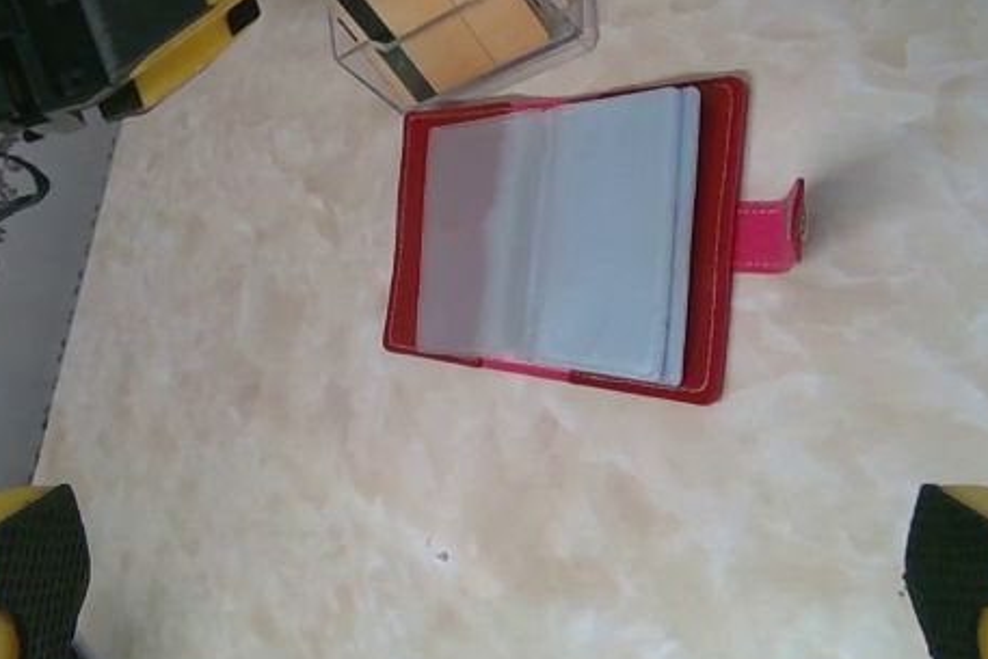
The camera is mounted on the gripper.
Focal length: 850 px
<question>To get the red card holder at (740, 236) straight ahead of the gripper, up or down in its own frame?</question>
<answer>down</answer>
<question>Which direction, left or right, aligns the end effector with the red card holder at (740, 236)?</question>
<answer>right</answer>
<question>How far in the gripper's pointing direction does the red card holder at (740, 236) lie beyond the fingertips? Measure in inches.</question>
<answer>about 6.4 inches</answer>
